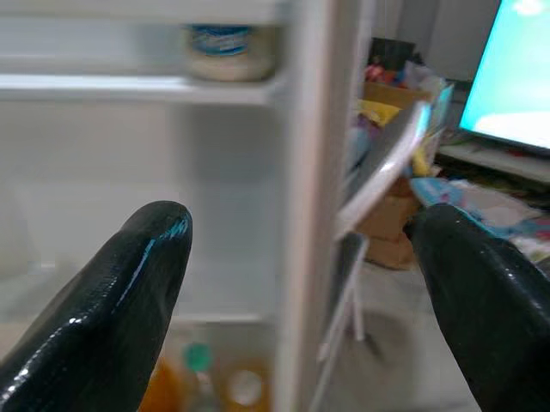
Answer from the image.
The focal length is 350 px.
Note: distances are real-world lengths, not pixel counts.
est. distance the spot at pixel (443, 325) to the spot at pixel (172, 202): 3 inches
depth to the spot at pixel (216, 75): 8 inches
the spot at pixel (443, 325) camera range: 3 inches
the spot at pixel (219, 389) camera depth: 17 inches
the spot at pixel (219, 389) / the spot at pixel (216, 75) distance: 15 inches
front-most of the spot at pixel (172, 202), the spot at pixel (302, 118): the spot at pixel (172, 202)
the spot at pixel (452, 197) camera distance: 51 inches
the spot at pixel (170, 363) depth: 17 inches
